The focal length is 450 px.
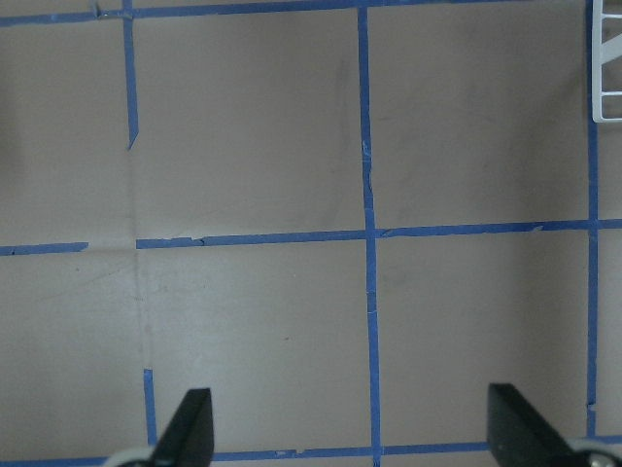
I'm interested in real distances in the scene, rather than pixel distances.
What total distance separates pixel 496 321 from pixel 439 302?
0.07 m

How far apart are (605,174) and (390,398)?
0.33m

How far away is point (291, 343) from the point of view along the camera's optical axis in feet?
1.61

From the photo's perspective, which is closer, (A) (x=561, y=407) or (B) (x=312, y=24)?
(B) (x=312, y=24)

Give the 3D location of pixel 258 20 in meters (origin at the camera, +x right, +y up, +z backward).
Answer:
(-0.057, 0.218, -0.464)

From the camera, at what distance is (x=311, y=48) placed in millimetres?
466

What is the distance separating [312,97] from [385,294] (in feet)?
0.73

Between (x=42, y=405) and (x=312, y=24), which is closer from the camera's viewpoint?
(x=312, y=24)

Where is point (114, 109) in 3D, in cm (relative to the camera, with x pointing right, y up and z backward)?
(-20.8, 12.9, -47.1)

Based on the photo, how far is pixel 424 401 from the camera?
19.46 inches

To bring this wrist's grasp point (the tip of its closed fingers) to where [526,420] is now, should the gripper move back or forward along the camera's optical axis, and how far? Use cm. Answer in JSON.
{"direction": "back", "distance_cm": 4.1}

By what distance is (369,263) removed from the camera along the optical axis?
0.48 m

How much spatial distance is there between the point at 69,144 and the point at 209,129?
0.15 metres

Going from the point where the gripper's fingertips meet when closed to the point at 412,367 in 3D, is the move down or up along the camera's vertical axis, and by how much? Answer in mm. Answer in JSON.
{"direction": "down", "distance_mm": 88}

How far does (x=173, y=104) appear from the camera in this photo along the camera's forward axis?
0.47 metres

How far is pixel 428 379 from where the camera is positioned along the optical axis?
49.2cm

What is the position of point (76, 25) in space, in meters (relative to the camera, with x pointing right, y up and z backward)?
(-0.245, 0.215, -0.465)

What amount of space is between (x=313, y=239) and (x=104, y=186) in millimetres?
228

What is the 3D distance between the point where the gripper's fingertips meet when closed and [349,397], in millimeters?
356

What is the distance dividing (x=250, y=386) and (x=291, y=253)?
153 mm

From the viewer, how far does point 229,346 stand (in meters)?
0.49

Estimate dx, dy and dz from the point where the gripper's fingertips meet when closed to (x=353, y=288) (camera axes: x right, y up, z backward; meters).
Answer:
(0.031, -0.001, -0.325)

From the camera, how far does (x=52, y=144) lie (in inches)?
18.66

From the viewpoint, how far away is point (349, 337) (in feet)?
1.60
